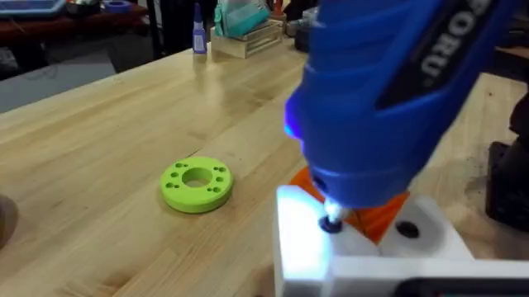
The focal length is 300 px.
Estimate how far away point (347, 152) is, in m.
0.105
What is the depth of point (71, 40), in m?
1.527
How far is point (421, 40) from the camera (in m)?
0.083
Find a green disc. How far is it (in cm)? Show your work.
Pixel: (197, 178)
Edges: (160, 185), (231, 185)
Apparent span = 231 - 160 = 71 px
Physical span ≈ 8.7 cm
Depth = focal length · physical span / apparent span = 300 · 8.7 / 71 = 36.8 cm
